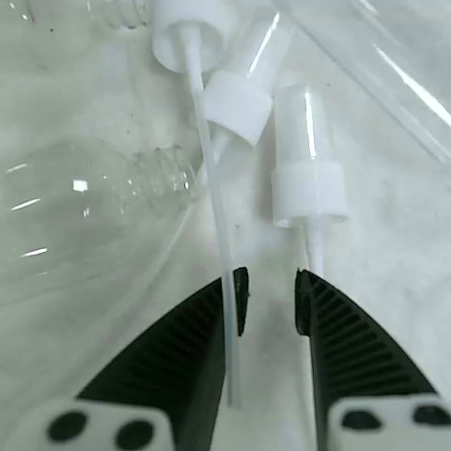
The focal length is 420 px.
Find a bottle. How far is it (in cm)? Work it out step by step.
Location: (61, 215)
Edges: (50, 145), (89, 278)
Size in pixels = sqrt((89 - 50)**2 + (278 - 145)**2) = 139 px
Physical size ~ 4.7 cm
Distance = focal length * physical size / size in pixels = 420 * 4.7 / 139 = 14.2 cm
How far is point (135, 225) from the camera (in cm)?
13.8
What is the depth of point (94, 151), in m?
0.14
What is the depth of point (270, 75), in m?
0.14
